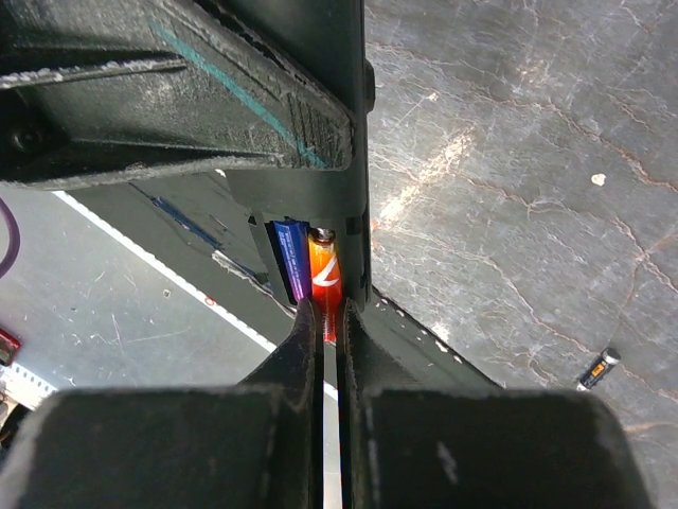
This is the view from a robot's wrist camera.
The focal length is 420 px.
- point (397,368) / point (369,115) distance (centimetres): 18.1
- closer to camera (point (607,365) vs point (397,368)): point (397,368)
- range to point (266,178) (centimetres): 10.4
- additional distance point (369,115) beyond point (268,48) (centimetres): 15.9
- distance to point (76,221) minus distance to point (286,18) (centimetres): 28.0
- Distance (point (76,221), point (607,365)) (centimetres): 42.5
